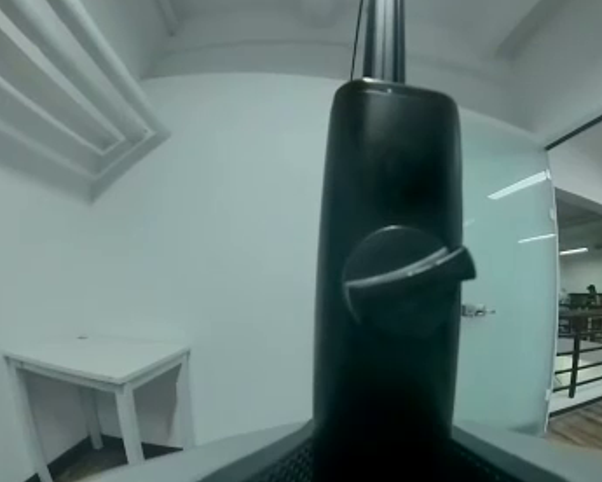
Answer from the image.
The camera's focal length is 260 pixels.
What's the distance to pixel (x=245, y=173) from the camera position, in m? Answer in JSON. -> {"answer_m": 1.652}
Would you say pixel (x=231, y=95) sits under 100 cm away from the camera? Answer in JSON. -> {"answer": false}
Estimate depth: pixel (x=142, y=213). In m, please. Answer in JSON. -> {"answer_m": 1.664}
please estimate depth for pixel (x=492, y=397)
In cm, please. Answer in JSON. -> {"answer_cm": 120.2}
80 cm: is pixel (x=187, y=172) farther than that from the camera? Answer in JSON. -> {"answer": true}
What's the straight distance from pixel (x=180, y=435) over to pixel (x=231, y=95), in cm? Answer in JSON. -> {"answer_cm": 218.9}
